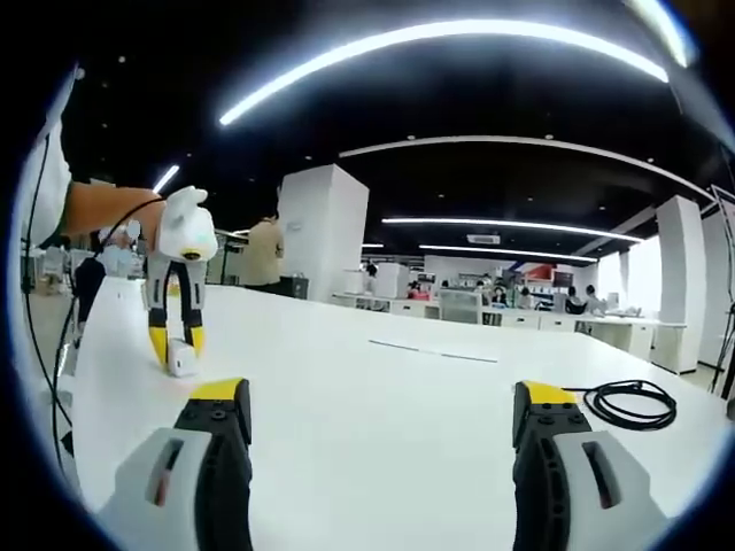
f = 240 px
Compute the depth of the spot at (428,443) in camera coordinates. In m, please.
0.172m
Please determine how far apart the spot at (428,443) and the spot at (315,454) are. In m, please.
0.096m
Find the difference in distance from the camera, the spot at (565,235) versus the spot at (438,379). In m, please.
3.938m
Does the spot at (315,454) or the spot at (342,191) sit farther from the camera?
the spot at (342,191)
What's the distance from my viewpoint to the spot at (461,473)? In m, please.
0.128m
